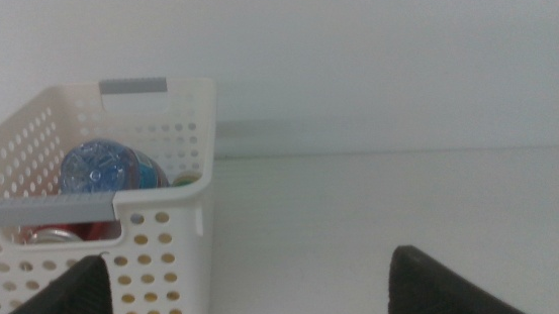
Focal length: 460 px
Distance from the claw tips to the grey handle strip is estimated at 17.2 cm.
